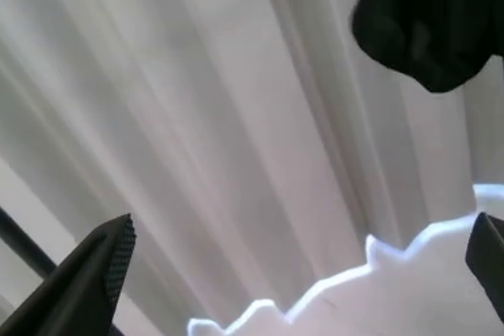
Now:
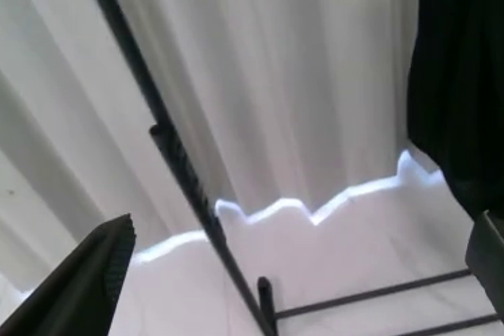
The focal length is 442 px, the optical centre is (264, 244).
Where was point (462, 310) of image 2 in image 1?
out of view
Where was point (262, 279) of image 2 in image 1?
out of view
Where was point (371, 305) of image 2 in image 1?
out of view
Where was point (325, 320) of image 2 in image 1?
out of view
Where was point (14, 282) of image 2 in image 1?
out of view
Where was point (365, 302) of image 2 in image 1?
out of view
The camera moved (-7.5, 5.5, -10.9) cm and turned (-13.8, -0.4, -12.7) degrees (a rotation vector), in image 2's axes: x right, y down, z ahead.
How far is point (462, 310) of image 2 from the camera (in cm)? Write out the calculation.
Match in image 1: out of view, so can't triangulate
Depth by eye ≈ 109.1 cm
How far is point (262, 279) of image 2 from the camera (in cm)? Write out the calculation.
Match in image 1: out of view, so can't triangulate
Depth by eye ≈ 122.7 cm
